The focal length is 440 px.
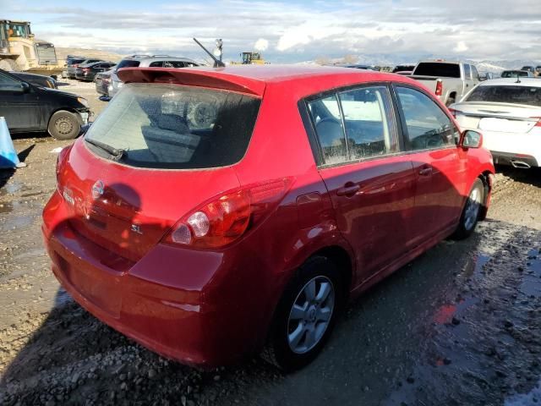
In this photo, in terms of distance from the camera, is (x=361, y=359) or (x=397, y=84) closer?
(x=361, y=359)

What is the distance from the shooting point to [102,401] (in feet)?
7.93

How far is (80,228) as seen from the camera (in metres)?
2.57

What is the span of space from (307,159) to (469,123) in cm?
582

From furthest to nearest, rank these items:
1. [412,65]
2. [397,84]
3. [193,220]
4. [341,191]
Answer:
1. [412,65]
2. [397,84]
3. [341,191]
4. [193,220]

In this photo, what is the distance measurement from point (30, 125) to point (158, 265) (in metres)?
8.73

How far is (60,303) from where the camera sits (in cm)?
334

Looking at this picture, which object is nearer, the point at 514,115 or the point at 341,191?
the point at 341,191

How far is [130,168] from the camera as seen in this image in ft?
7.67

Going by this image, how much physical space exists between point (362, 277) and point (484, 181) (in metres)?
2.65

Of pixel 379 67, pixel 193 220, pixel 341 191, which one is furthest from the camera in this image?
pixel 379 67

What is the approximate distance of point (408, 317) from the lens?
333cm

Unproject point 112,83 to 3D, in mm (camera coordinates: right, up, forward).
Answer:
(-5448, 4111, 15219)

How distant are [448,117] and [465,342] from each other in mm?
1994

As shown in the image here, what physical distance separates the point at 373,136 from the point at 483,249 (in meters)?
2.39

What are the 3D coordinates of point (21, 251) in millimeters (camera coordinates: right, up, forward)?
(-2365, -462, 4207)

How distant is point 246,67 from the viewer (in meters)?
2.95

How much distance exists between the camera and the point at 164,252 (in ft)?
6.93

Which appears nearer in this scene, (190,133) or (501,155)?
(190,133)

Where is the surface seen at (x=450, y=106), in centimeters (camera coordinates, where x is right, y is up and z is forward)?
(317, 169, 778)

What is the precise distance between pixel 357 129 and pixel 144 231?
5.08 feet

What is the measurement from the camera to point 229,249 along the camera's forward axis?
2064mm

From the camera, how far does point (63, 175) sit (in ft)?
9.16
